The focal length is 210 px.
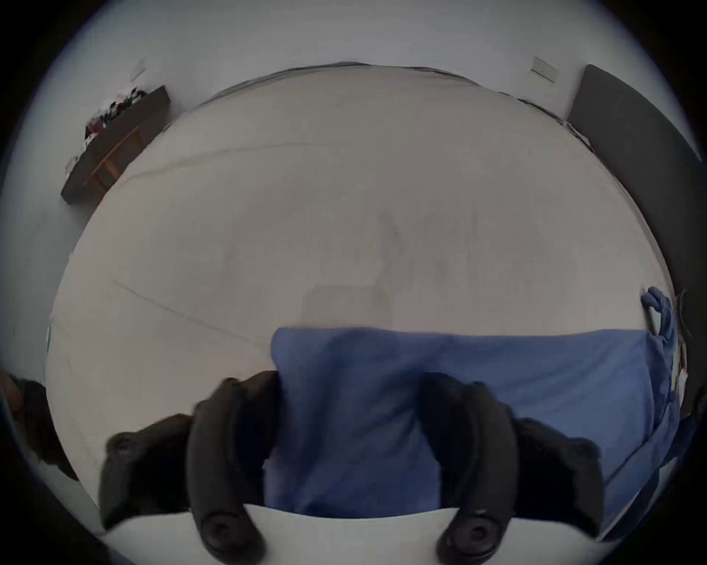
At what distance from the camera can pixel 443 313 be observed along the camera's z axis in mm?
117

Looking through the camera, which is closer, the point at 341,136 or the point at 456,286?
the point at 456,286

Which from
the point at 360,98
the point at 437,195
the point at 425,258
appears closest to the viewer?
the point at 425,258

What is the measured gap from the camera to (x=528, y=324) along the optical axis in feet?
0.358

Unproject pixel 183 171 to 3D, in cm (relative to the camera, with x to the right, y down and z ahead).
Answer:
(-25.9, -17.1, 21.9)

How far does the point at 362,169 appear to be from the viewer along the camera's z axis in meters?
0.178

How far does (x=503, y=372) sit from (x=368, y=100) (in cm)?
43.8

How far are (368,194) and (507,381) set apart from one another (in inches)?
6.63

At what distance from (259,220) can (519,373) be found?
218mm

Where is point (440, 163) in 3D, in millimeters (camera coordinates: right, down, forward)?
(91, -126, 184)

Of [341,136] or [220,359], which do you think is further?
[341,136]

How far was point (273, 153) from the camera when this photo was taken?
204 millimetres

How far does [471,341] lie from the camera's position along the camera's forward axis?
0.354 ft

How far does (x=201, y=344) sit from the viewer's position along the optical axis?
4.40 inches

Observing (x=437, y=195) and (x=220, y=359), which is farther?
(x=437, y=195)

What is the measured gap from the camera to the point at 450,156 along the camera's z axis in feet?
0.631

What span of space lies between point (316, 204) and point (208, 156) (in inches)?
9.34

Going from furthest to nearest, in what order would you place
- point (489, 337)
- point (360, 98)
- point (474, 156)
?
point (360, 98) > point (474, 156) > point (489, 337)

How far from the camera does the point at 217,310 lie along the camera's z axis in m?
0.122

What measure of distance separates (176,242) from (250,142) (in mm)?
178

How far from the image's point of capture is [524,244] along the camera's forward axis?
0.453ft

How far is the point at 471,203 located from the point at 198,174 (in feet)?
1.070

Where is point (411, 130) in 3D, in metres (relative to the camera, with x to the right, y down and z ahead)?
(0.076, -0.201, 0.221)
